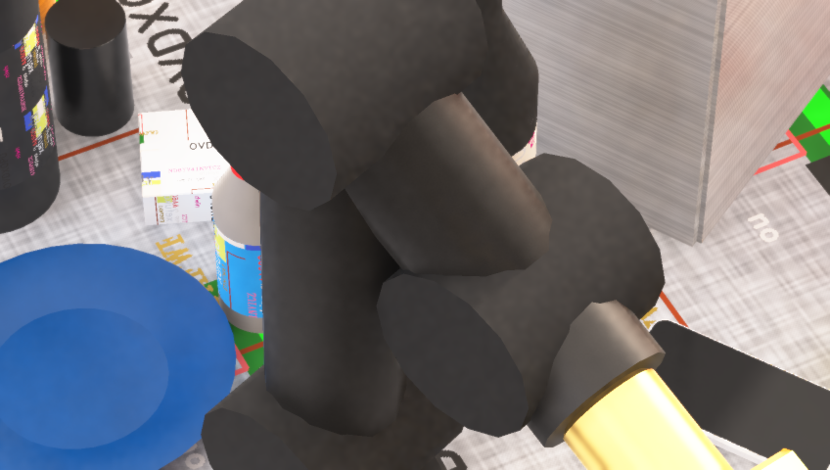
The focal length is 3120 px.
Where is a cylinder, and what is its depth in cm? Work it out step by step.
Location: (89, 66)
Edge pixels: (50, 71), (130, 63)
Size in pixels = sqrt((130 - 50)^2 + (71 - 63)^2) = 80 px
Physical size ≈ 5.1 cm
Distance = focal length * physical size / size in pixels = 3120 * 5.1 / 80 = 198.9 cm
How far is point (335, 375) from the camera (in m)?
1.64
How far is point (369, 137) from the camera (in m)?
1.47
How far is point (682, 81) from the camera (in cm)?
185.3
